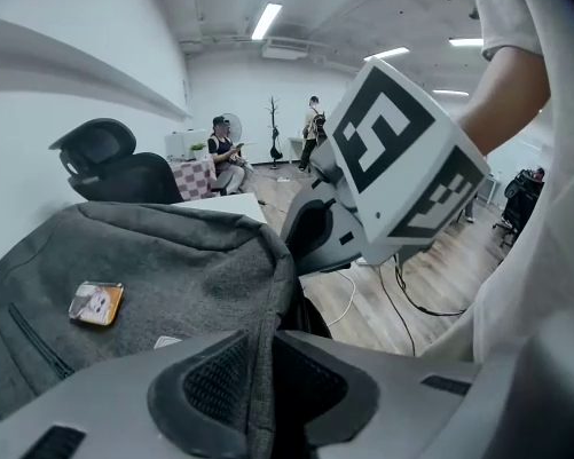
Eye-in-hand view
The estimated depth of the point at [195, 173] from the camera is 1.4 m.
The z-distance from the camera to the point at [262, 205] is 2.3 m.
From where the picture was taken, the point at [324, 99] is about 4.3 m away.
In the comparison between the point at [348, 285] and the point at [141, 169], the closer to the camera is the point at [141, 169].
